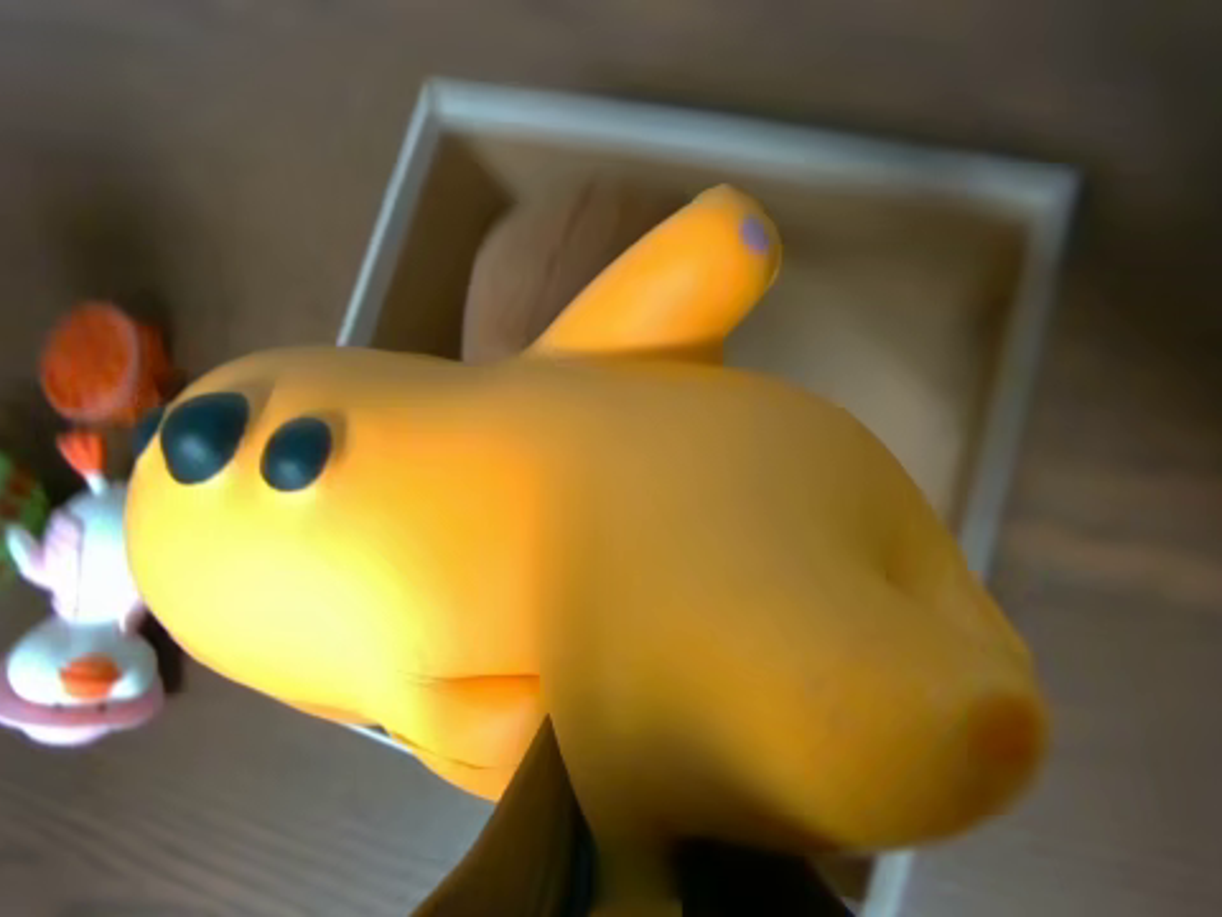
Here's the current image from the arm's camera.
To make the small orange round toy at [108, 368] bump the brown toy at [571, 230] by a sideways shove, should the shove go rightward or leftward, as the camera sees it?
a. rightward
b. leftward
a

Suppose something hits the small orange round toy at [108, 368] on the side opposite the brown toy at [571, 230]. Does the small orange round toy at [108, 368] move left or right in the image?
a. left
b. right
b

